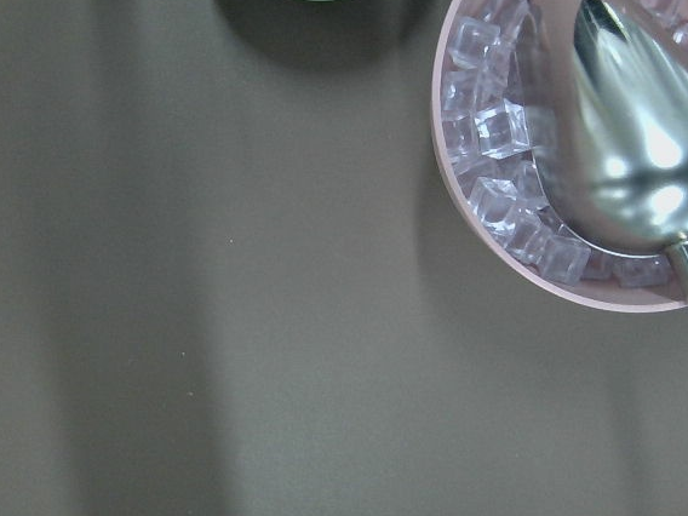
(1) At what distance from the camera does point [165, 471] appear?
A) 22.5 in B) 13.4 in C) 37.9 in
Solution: B)
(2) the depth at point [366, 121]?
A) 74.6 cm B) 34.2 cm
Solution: B)
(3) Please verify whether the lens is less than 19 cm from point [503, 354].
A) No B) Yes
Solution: A)
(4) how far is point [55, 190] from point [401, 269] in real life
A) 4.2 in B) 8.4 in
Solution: B)
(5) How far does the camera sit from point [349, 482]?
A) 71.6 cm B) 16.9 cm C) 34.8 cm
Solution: C)
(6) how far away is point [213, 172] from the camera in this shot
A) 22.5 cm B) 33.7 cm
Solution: B)
